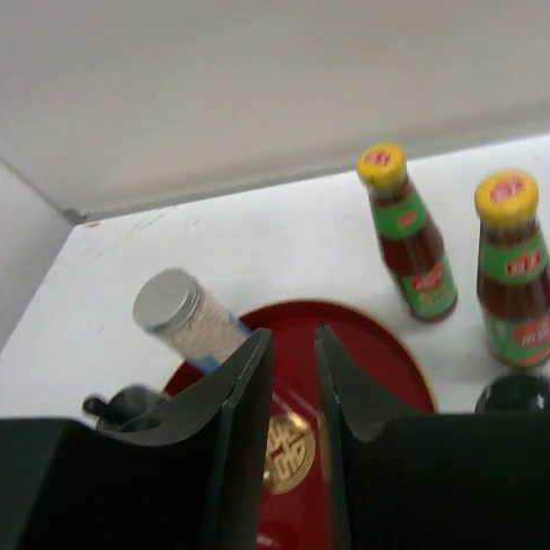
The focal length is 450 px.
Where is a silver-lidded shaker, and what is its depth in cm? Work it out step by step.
Pixel: (174, 308)
Edges: (165, 343), (211, 295)
Size in the image = √((211 − 165)² + (343 − 295)²) = 66 px
True size ≈ 5.4 cm
Depth = focal length × true size ÷ size in the image = 450 × 5.4 ÷ 66 = 36.8 cm
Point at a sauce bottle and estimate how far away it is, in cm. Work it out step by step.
Pixel: (411, 241)
Edges: (379, 242), (435, 223)
Size in the image = √((435 − 379)² + (242 − 223)²) = 59 px
True size ≈ 4.4 cm
Depth = focal length × true size ÷ size in the image = 450 × 4.4 ÷ 59 = 33.6 cm
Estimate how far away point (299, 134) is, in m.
0.614
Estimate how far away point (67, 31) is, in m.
0.535
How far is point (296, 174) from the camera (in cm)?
65.8
